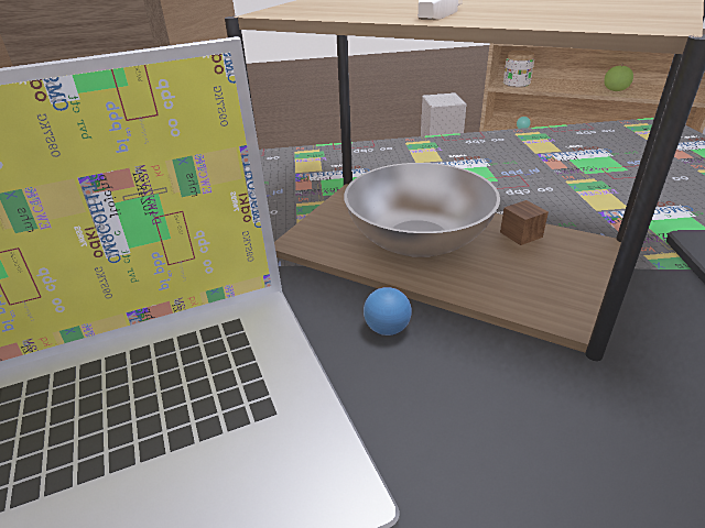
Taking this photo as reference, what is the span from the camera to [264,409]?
13.70 inches

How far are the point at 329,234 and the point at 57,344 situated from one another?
279 millimetres

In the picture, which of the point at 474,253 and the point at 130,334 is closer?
the point at 130,334

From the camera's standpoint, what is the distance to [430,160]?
72.3cm

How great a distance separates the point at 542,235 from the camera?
1.726ft

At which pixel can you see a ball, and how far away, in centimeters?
(387, 311), 40.1 centimeters

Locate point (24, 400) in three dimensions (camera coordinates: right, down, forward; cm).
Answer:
(-24.2, 10.1, 35.9)

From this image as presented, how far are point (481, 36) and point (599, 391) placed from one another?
26.0 cm

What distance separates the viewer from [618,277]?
35.2 cm

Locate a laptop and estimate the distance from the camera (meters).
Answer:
[88, 308], 0.393 meters

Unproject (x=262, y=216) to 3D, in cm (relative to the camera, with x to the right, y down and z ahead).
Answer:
(-7.6, -4.1, 42.1)

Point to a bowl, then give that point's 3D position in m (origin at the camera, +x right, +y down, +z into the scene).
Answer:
(421, 207), at (0.077, -0.064, 0.567)

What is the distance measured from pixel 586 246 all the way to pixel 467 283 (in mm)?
139

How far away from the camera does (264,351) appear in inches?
15.61

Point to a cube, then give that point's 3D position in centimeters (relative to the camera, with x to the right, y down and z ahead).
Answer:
(523,222), at (16.8, -4.1, 50.3)

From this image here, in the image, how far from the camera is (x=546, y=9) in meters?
0.360

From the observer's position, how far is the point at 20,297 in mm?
368

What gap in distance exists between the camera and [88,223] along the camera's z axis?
36.5 cm

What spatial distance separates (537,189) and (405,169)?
0.184m
